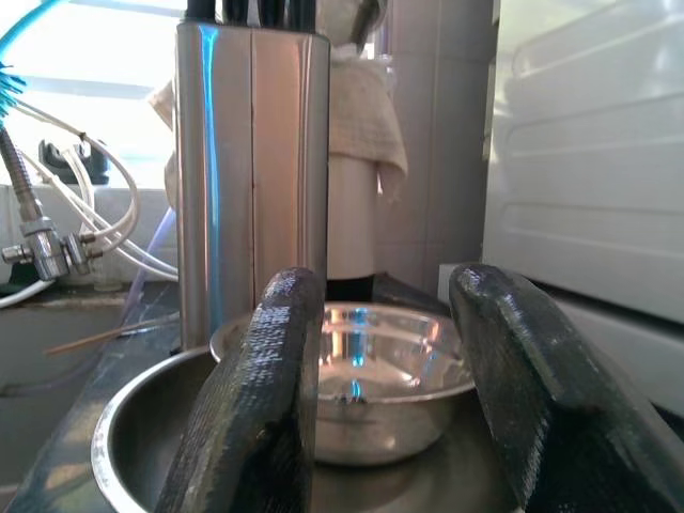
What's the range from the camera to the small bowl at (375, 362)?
25.1 cm
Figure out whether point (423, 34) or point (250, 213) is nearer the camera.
point (250, 213)
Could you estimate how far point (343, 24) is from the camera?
45.3 cm
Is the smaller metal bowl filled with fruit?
No, it isn't.
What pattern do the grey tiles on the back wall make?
A grid of straight lines
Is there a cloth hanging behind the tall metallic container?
Yes, a light-coloured cloth is draped behind the tall metallic container.
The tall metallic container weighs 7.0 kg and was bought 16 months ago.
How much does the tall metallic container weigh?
The tall metallic container weighs 7.0 kg.
